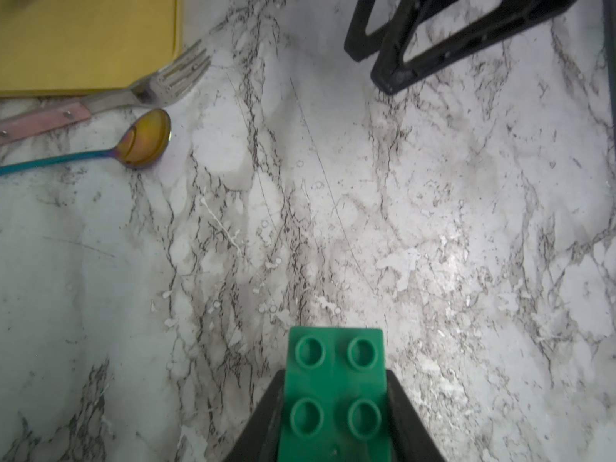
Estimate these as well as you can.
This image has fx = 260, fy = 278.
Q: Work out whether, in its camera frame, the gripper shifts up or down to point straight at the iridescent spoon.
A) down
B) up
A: B
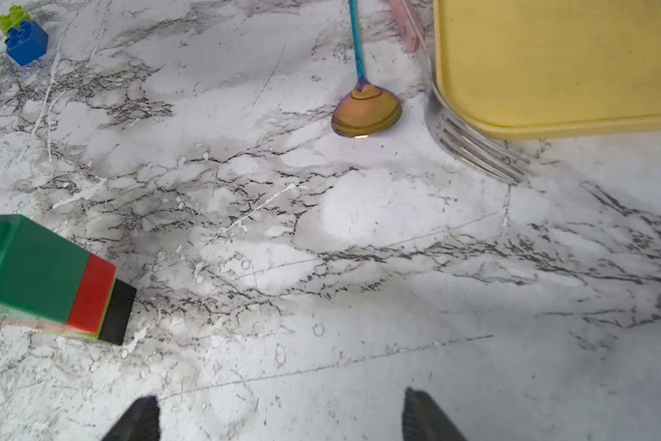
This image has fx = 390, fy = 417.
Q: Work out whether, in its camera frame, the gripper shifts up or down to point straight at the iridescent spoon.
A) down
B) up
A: B
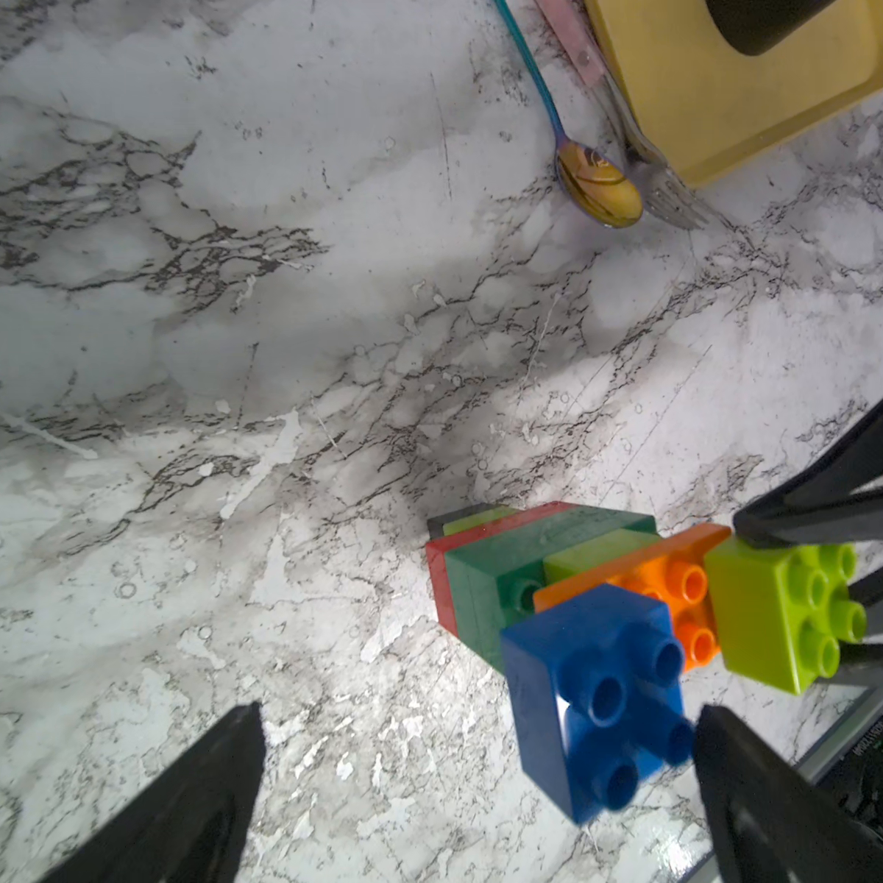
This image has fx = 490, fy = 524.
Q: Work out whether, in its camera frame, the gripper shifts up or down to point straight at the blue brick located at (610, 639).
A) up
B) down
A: A
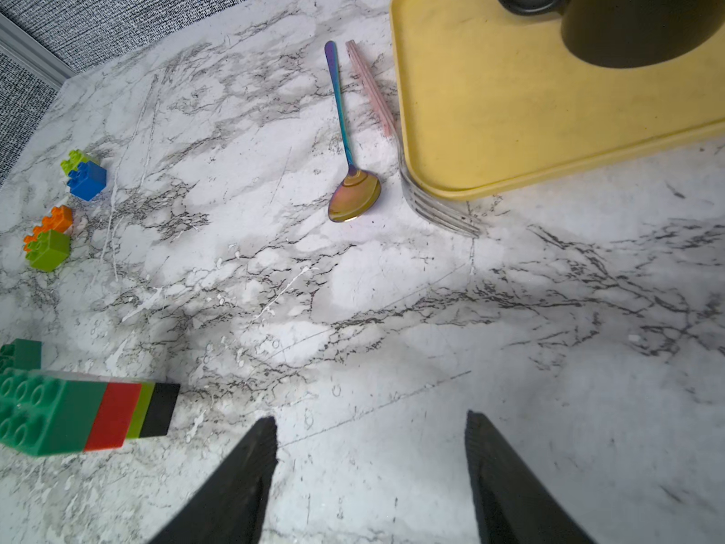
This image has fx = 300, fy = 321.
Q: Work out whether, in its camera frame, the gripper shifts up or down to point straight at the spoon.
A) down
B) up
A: B
